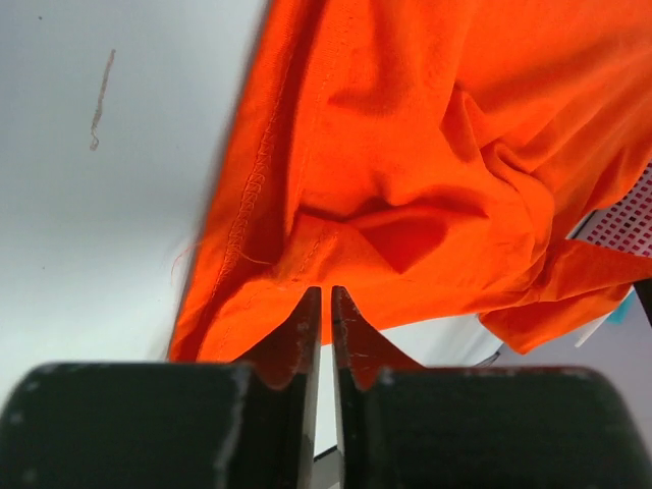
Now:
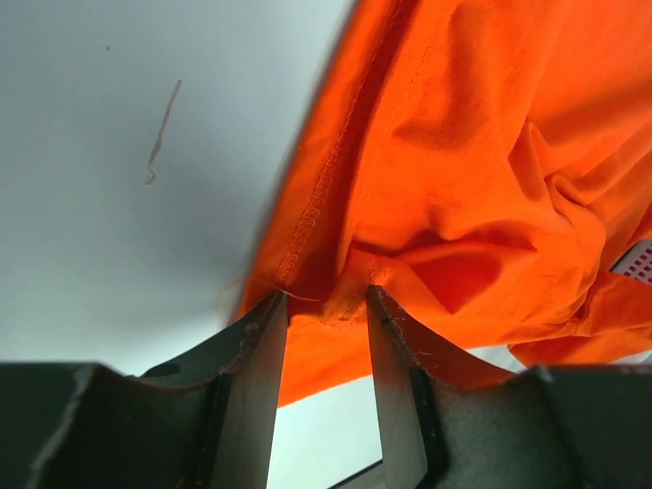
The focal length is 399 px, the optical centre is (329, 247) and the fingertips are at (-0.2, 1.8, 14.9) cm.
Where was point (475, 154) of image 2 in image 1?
[406, 119]
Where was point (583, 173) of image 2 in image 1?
[524, 142]
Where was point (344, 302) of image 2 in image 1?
[296, 264]
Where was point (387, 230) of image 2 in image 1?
[334, 197]
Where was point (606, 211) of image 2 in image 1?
[554, 179]
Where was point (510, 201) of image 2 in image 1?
[449, 167]
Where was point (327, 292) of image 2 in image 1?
[278, 254]
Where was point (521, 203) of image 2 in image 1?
[459, 169]
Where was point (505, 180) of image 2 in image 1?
[439, 146]
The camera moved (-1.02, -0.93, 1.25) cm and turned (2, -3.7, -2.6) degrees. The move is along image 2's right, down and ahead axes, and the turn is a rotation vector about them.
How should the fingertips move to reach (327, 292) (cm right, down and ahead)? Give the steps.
Same point in image 1: (278, 254)
Lens distortion: small
Corrected for the turn = (278, 254) rotated by (-2, 3.7, 2.6) degrees = (303, 266)
Disparity in y = 266 − 292 = -26 px
Pixels from centre = 266 − 247 = 19 px
Depth = (focal length × move down − pixels from centre × move ahead) ÷ disparity = (399 × (-0.93) − 19 × 1.25) ÷ (-26) = (-371.07 − 23.75) ÷ (-26) = -394.82 ÷ (-26) = 15.2 cm
Right of the camera = (x − centre x) × depth ÷ focal length = (327 − 329) × 15.2 ÷ 399 = -0.1 cm
Down from the camera = (y − centre y) × depth ÷ focal length = (292 − 247) × 15.2 ÷ 399 = 1.7 cm
Offset = (right, down, depth) − fingertips = (-0.1, 1.7, 15.2) − (-0.2, 1.8, 14.9) = (0.1, -0.1, 0.3) cm
Between the fingers? yes
